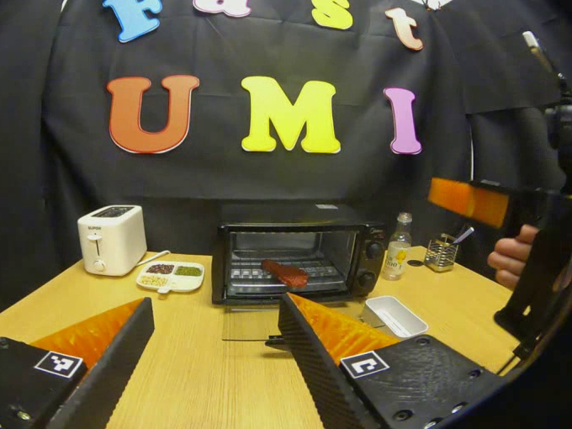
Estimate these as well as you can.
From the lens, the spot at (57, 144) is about 59.4cm away.
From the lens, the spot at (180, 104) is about 71.9cm away.
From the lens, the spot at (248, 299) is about 49.5cm away.
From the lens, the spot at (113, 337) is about 8.4cm away.
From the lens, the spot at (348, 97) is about 87.2cm away.
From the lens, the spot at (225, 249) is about 46.1cm away.
